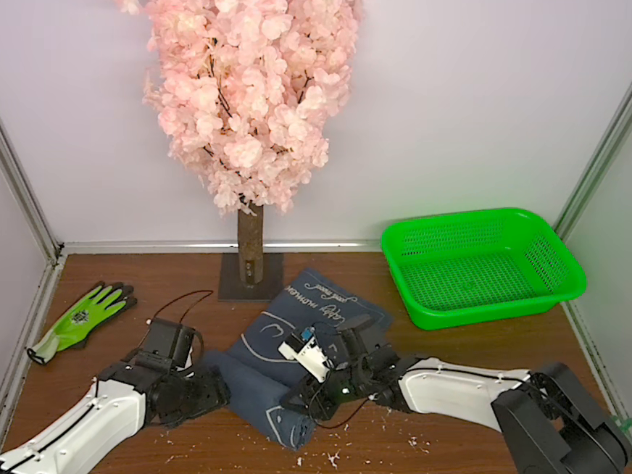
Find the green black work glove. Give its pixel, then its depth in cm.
(108, 299), 111.5 cm
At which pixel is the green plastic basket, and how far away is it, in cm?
(485, 266), 118.9 cm
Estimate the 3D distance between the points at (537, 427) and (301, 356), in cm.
39.8
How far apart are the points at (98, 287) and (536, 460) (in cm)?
91.0
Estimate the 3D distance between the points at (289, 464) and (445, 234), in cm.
61.8
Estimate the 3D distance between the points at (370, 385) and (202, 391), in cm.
25.4
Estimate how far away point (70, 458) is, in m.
0.498
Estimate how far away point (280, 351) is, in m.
0.861
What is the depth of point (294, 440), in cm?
88.3
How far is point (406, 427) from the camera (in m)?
0.946
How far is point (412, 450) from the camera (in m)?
0.919
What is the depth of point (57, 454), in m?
0.494
